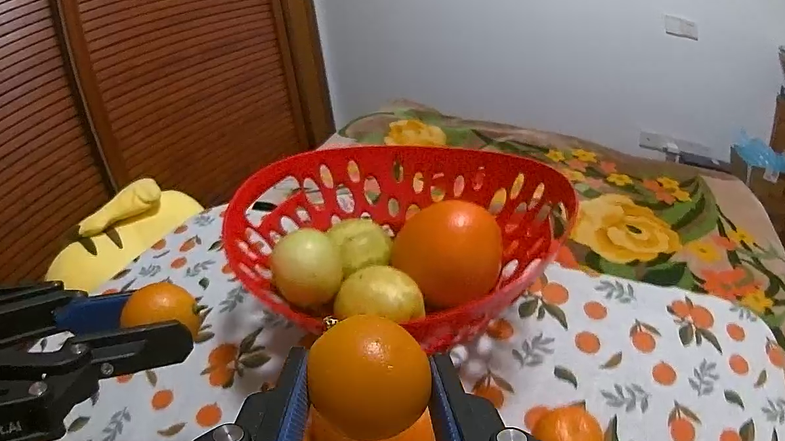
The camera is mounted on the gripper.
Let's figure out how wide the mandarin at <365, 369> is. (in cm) approx. 3.5 centimetres
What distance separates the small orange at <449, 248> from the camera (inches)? approx. 10.7 inches
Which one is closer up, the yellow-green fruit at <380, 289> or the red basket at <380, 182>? the yellow-green fruit
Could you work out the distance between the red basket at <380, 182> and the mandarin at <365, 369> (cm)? approx. 29.5 centimetres
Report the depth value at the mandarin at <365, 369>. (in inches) approx. 4.0 inches
